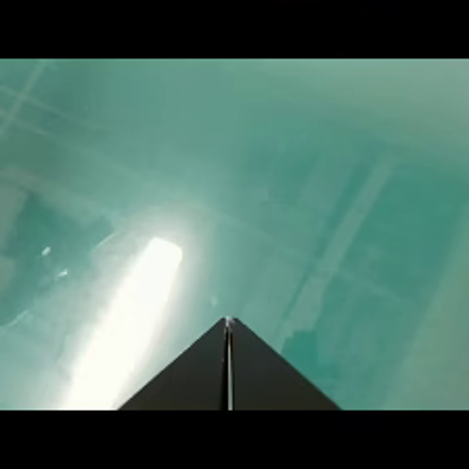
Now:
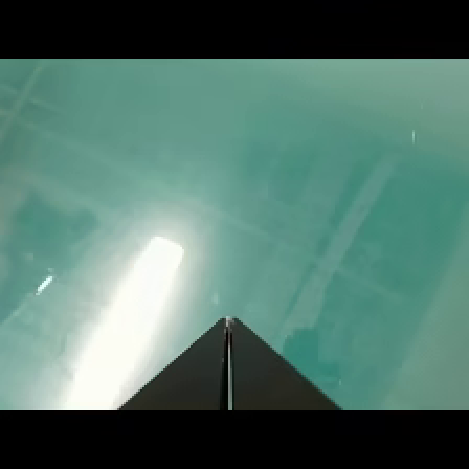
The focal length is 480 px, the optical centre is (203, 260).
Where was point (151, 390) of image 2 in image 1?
on the gripper
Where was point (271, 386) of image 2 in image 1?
on the gripper
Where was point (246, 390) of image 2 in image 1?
on the gripper
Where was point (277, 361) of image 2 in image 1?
on the gripper
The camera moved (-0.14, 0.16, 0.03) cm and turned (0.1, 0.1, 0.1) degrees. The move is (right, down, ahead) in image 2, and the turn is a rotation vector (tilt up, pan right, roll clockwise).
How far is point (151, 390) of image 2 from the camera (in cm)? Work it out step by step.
In image 1: it moves with the camera, so can't triangulate
Depth: about 11.4 cm
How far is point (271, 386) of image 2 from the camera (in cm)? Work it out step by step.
In image 1: it moves with the camera, so can't triangulate
Depth: about 11.7 cm
